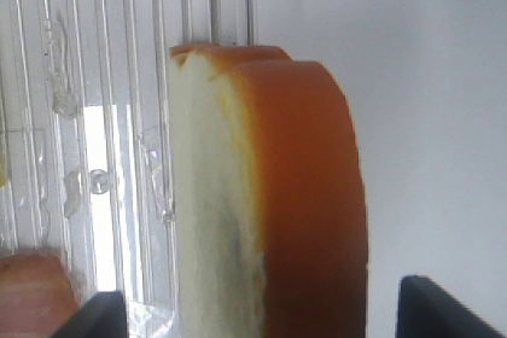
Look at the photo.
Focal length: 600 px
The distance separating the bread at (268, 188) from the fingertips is 1 inch.
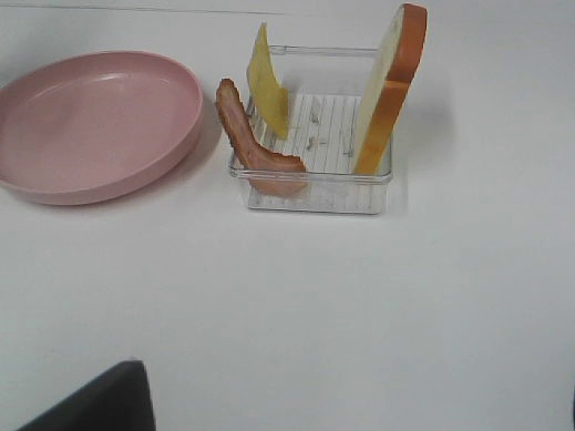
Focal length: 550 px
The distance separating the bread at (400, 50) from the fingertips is 14 inches.
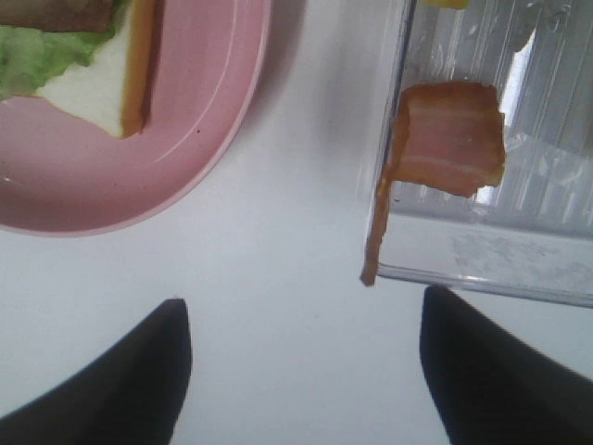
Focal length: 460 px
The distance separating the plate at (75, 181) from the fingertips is 6 inches.
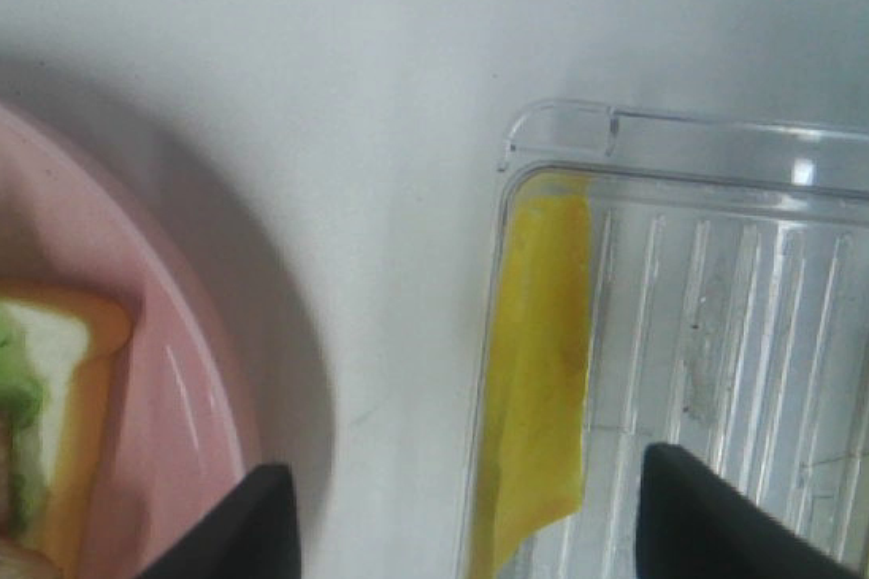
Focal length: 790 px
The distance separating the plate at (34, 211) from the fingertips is 6 inches.
